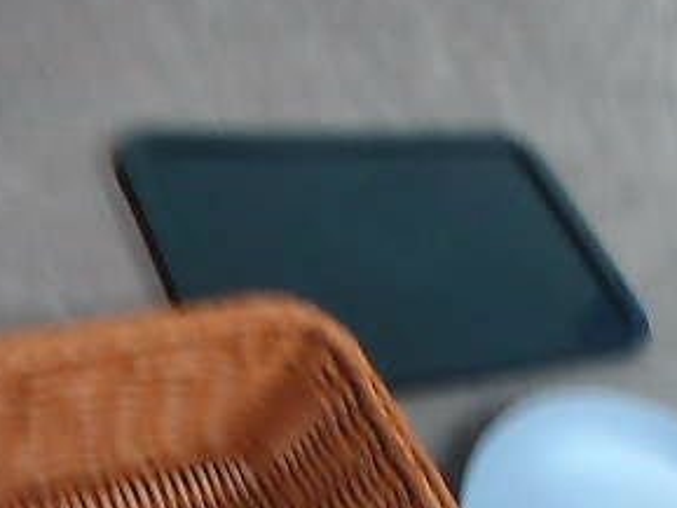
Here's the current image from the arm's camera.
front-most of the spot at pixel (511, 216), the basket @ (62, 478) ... the basket @ (62, 478)
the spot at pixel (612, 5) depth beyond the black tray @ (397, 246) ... 11.8in
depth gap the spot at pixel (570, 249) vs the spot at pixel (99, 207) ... 5.0in
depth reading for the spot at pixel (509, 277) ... 22.5in
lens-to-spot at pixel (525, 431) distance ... 19.2in
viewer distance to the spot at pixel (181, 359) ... 14.9in
